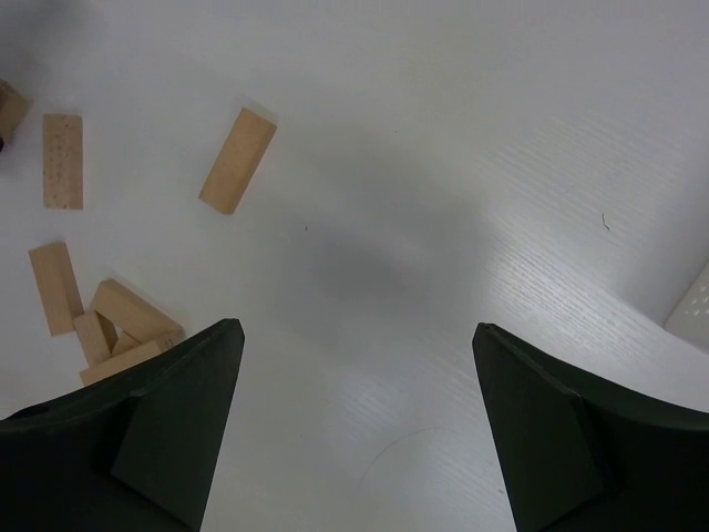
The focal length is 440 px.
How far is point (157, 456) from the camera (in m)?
0.091
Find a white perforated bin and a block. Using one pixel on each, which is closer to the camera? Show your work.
White perforated bin: pixel (688, 321), depth: about 27.2 cm
Block: pixel (249, 137), depth: about 31.3 cm
Compare the depths: 27.2 < 31.3
Answer: white perforated bin
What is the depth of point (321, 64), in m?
0.309
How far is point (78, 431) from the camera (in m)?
0.065
